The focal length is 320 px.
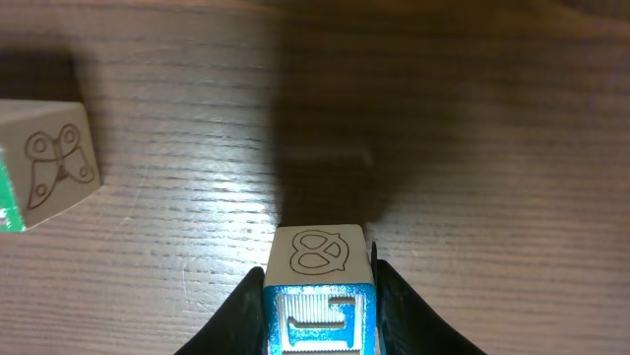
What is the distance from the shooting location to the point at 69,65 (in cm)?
9.4

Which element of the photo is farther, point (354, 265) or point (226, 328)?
point (354, 265)

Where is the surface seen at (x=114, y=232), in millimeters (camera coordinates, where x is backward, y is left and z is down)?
(-113, 71, 20)

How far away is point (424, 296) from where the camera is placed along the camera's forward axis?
0.396 ft

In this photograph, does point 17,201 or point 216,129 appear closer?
point 17,201

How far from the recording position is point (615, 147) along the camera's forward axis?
99 millimetres

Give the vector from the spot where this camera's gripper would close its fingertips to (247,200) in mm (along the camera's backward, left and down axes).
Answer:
(-13, 21, -27)

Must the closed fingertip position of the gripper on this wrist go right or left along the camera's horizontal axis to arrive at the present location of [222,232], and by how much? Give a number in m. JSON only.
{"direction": "left", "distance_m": 0.031}

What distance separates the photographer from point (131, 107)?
9.8 centimetres

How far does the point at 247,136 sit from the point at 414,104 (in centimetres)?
5.2

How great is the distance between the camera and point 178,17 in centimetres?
8.8

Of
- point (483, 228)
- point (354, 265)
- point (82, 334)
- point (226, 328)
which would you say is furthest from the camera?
point (82, 334)

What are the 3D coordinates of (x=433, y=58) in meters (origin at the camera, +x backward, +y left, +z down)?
(-0.091, -0.035, -0.034)

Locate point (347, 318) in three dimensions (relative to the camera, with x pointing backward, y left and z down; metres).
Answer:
(-0.084, -0.010, 0.037)

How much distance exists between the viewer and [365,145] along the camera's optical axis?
0.101 metres

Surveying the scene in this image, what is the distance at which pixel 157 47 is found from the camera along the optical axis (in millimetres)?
91

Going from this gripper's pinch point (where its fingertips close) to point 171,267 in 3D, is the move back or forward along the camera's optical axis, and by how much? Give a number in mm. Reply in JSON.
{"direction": "forward", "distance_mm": 24}

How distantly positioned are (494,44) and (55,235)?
0.158 m

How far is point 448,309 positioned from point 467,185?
51 millimetres

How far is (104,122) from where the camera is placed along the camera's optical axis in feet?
0.326

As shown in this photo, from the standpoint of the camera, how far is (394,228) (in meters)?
0.111

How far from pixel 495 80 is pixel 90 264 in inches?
6.00

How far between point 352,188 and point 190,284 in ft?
0.235

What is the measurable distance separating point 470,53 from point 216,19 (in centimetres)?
7.2

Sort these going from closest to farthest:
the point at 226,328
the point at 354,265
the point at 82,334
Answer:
the point at 226,328 → the point at 354,265 → the point at 82,334

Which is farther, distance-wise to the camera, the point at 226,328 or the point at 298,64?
the point at 298,64

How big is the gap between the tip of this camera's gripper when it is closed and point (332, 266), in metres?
0.014
